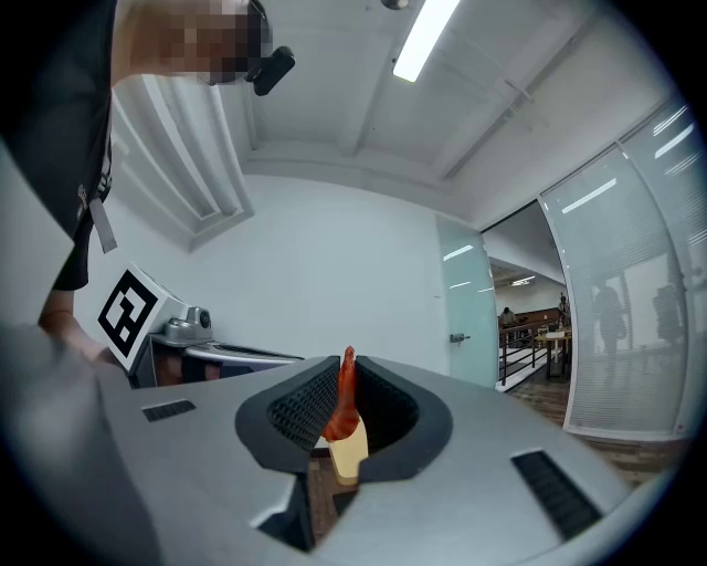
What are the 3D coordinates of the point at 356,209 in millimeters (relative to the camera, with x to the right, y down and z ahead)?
(38, -681, 1559)

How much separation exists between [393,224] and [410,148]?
1.411m

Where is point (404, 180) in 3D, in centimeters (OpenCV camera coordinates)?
(73.5, -138.0, 208.7)

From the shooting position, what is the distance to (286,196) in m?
1.417

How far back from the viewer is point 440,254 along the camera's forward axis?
1.689 meters

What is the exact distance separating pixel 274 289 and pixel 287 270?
0.179 metres

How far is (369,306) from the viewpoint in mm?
1356

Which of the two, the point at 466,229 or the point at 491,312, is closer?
the point at 491,312

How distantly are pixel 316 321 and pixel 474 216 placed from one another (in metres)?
2.475

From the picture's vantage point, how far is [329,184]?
156.8cm

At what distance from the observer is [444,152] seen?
1908mm

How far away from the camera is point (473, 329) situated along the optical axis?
4.813 feet

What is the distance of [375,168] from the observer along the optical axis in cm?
194.9

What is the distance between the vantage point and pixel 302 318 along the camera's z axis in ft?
3.957

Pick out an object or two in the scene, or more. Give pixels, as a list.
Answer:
- shrimp [345,420]

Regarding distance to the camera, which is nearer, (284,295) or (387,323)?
(284,295)

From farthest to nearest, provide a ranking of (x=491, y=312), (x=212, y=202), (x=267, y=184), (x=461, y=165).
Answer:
(x=461, y=165) > (x=491, y=312) > (x=267, y=184) > (x=212, y=202)

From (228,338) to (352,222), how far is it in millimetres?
1421
